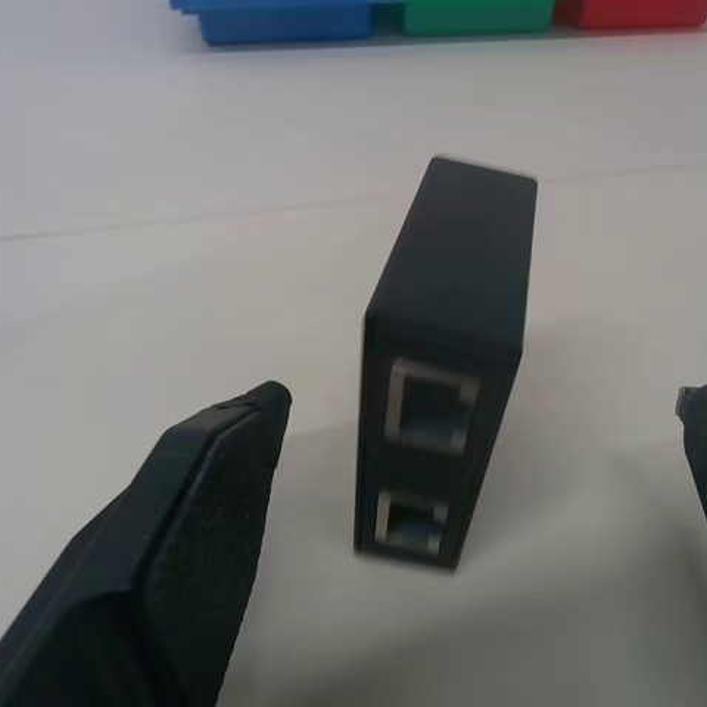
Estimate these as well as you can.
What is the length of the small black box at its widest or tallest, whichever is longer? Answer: My estimate is 75 mm.
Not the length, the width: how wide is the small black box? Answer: Close to 20 mm.
